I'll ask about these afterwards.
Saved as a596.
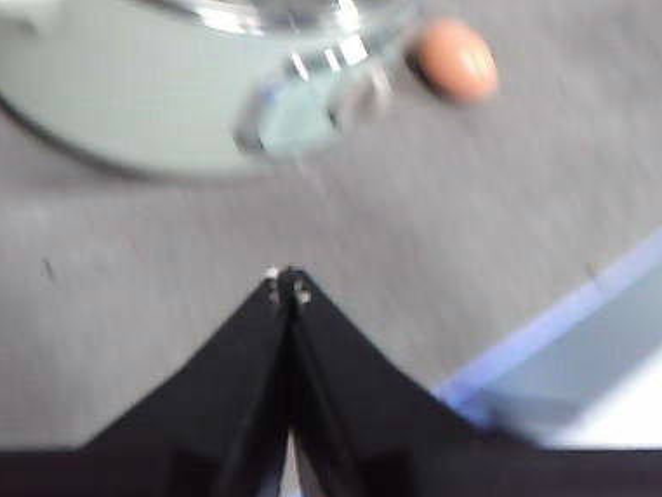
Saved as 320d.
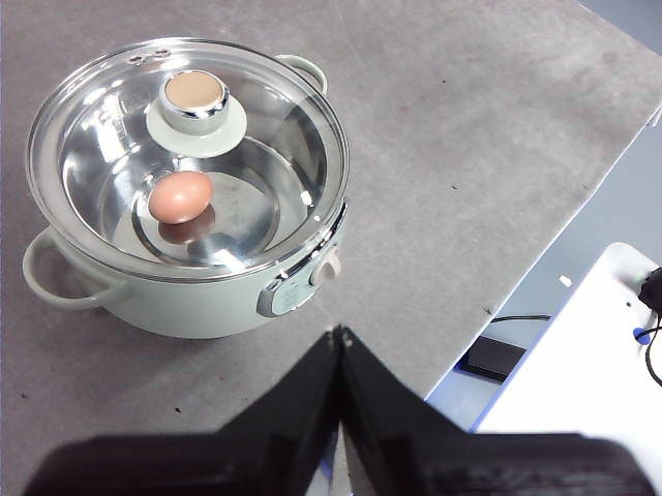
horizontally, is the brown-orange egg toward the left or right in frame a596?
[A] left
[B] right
[B] right
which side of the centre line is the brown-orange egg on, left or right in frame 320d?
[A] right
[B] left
[B] left
